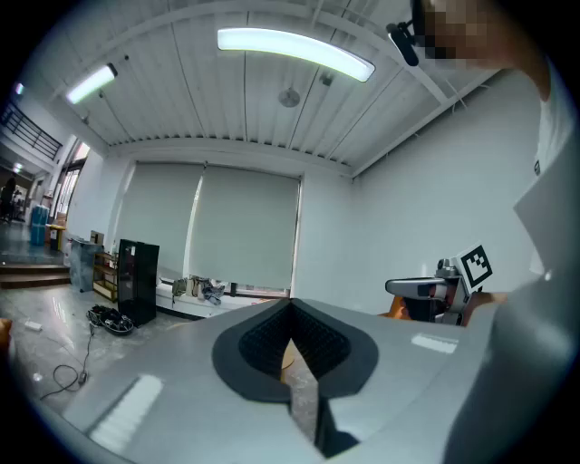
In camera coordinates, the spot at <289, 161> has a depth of 7 feet.
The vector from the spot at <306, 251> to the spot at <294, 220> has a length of 2 feet.
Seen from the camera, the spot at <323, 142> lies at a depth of 6 feet.
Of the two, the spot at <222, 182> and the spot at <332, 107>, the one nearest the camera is the spot at <332, 107>.
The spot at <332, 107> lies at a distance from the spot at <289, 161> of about 4 feet.
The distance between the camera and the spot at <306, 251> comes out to 7 feet.
